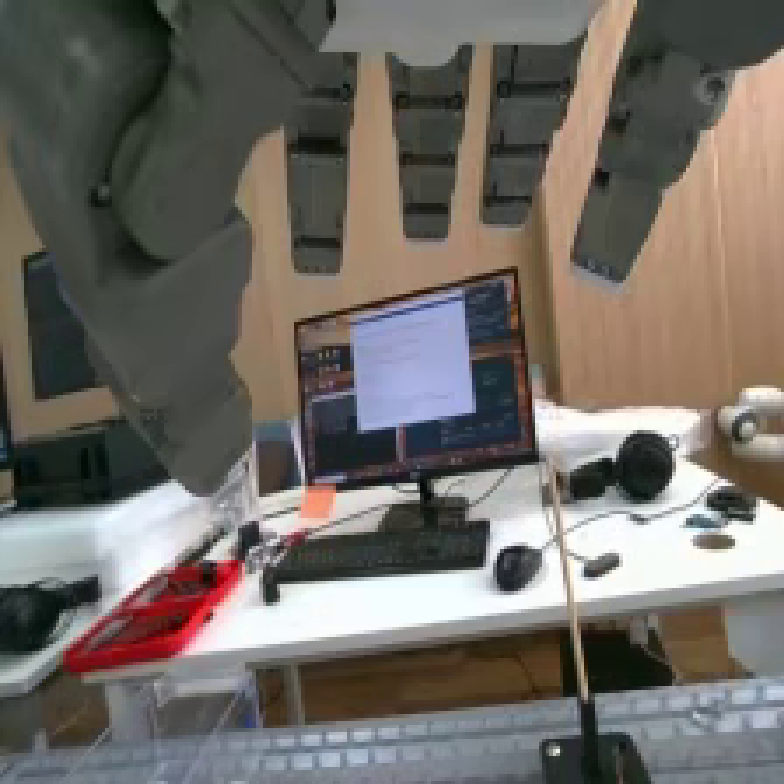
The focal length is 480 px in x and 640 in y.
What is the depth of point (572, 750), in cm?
35.7
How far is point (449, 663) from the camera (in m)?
2.01
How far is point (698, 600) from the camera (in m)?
0.67
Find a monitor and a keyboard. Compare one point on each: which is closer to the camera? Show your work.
Monitor: at (421, 386), depth: about 108.5 cm
Keyboard: at (428, 551), depth: about 90.8 cm
Depths: 90.8 < 108.5
Answer: keyboard
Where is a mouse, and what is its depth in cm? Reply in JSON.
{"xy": [516, 568], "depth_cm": 75.0}
